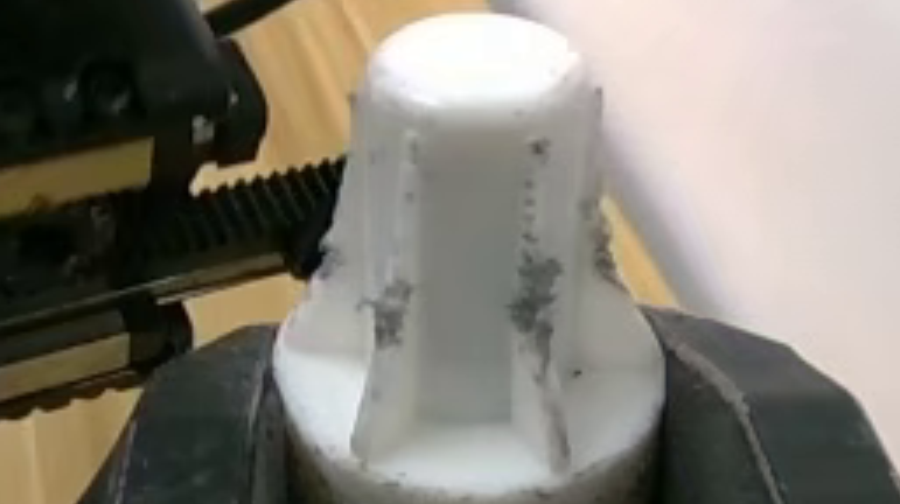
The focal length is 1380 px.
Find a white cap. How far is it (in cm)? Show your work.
Position in the image: (464, 362)
Edge pixels: (274, 358), (660, 358)
Apparent size = 660 − 274 = 386 px
Actual size ≈ 2.5 cm
Distance = focal length × actual size / apparent size = 1380 × 2.5 / 386 = 8.9 cm
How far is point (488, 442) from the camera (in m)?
0.082
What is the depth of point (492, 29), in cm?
8.3
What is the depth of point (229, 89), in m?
0.143
